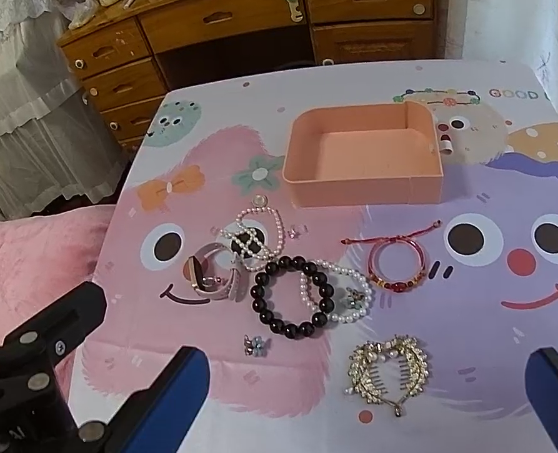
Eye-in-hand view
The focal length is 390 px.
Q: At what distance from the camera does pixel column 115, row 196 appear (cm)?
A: about 152.7 centimeters
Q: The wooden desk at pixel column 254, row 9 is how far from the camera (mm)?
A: about 912 millimeters
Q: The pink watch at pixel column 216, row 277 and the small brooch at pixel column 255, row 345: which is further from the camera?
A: the pink watch
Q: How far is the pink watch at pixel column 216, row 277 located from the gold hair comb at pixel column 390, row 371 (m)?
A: about 0.216 meters
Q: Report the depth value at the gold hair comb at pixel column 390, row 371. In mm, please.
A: about 322 millimeters
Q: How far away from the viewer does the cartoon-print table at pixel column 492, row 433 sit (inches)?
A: about 10.3 inches
